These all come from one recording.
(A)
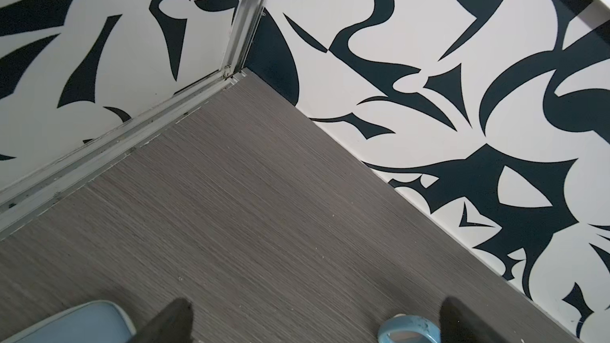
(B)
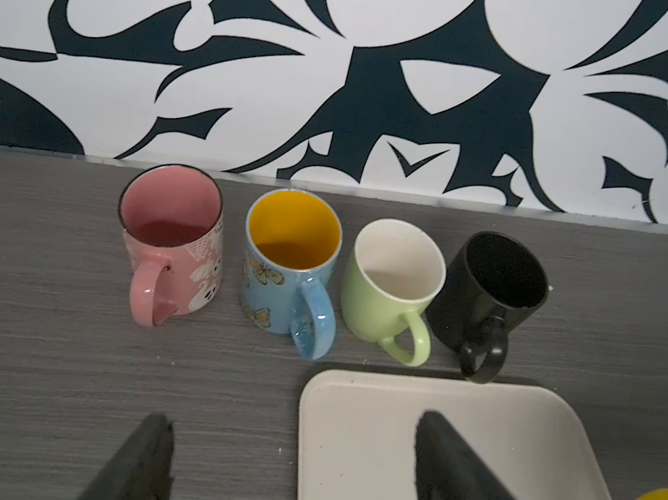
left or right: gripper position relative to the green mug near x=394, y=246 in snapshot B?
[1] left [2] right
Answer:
[1] left
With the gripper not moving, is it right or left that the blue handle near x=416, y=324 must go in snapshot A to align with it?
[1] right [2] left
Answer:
[2] left
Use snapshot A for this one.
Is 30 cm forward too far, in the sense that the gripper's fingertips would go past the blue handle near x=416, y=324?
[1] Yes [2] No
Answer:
[1] Yes
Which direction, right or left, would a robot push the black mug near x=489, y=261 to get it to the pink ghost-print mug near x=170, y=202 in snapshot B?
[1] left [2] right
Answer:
[1] left
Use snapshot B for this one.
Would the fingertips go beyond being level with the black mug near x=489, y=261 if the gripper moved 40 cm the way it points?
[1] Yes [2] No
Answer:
[1] Yes
